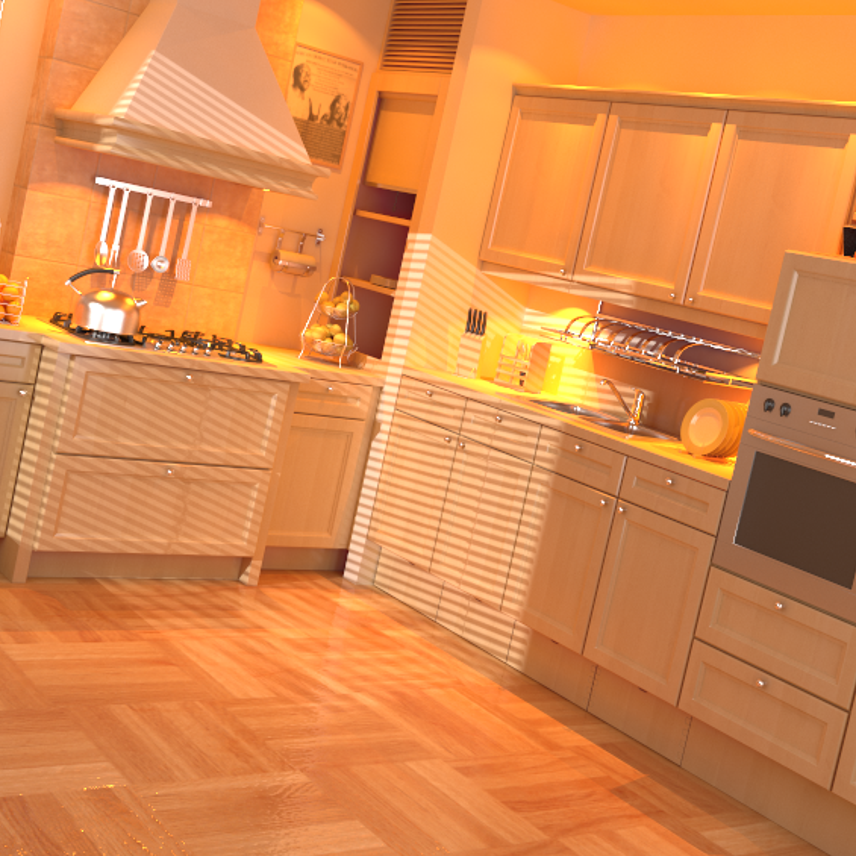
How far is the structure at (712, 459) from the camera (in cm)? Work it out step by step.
Endpoints: (682, 454), (736, 453)
Physical size: about 19.0 cm
Size in pixels = sqrt((736 - 682)^2 + (454 - 453)^2) = 54 px
Focal length: about 1340 px
Depth = focal length * physical size / size in pixels = 1340 * 19.0 / 54 = 471.5 cm
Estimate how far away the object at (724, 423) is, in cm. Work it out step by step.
Endpoints: (717, 399), (717, 456)
Physical size: about 19.8 cm
Size in pixels = 456 - 399 = 57 px
Depth = focal length * physical size / size in pixels = 1340 * 19.8 / 57 = 465.5 cm
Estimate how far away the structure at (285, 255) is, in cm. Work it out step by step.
Endpoints: (260, 226), (324, 237)
Physical size: about 28.7 cm
Size in pixels = sqrt((324 - 260)^2 + (237 - 226)^2) = 65 px
Depth = focal length * physical size / size in pixels = 1340 * 28.7 / 65 = 591.7 cm
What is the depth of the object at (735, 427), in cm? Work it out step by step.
Endpoints: (737, 402), (734, 456)
Physical size: about 18.8 cm
Size in pixels = sqrt((737 - 734)^2 + (456 - 402)^2) = 54 px
Depth = focal length * physical size / size in pixels = 1340 * 18.8 / 54 = 466.5 cm
